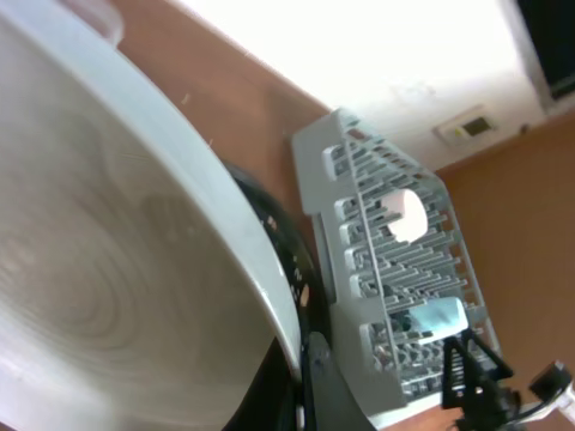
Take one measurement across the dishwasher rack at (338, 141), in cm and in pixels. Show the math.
True size ~ 53.0 cm
Edge pixels: (337, 110), (431, 394)
Size in pixels = sqrt((431 - 337)**2 + (394 - 110)**2) = 299 px
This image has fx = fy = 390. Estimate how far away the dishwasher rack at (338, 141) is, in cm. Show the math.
Distance from the camera = focal length * true size / size in pixels = 390 * 53.0 / 299 = 69.1 cm
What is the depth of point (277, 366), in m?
0.075
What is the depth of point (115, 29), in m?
0.329
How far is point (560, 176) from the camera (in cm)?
96.2
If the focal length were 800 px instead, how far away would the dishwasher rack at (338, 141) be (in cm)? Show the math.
Distance from the camera = focal length * true size / size in pixels = 800 * 53.0 / 299 = 141.8 cm
